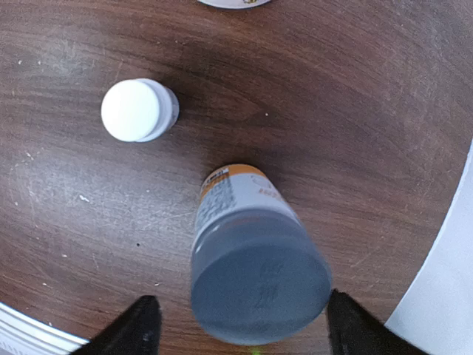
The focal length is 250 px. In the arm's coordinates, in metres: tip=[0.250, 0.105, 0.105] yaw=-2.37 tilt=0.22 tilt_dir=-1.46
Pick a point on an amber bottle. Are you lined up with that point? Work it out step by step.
Amber bottle: at (259, 274)
Where the gripper would land: (244, 310)
Gap right in the picture ≈ 0.002 m
Gap up in the picture ≈ 0.028 m
Picture right, in the arm's axes = (cos(yaw), sin(yaw)) = (cos(-2.37), sin(-2.37)) = (-0.717, -0.697)
Picture up, in the arm's axes = (-sin(yaw), cos(yaw)) = (0.697, -0.717)
Move = gap right × picture right + gap up × picture up = 0.002 × (-0.717, -0.697) + 0.028 × (0.697, -0.717) = (0.018, -0.021) m
Target = tip + move = (0.250, 0.105) + (0.018, -0.021) = (0.268, 0.084) m
Length of the move = √(0.018² + (-0.021)²) = 0.028 m
Lined up (within 0.02 m)? 0.028 ≥ 0.02, so no
